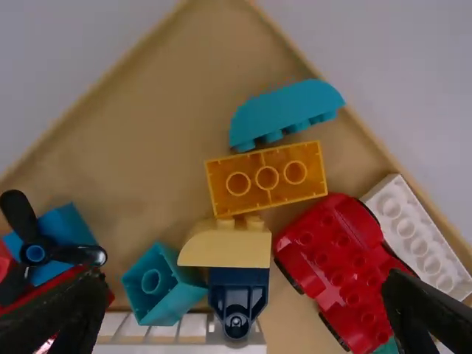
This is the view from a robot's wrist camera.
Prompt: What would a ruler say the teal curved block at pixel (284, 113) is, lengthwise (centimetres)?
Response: 6.3 cm

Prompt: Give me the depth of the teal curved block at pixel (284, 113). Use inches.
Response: 6.0 in

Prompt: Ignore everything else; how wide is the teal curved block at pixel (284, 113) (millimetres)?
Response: 25 mm

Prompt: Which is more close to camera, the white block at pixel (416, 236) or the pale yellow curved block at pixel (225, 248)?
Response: the pale yellow curved block

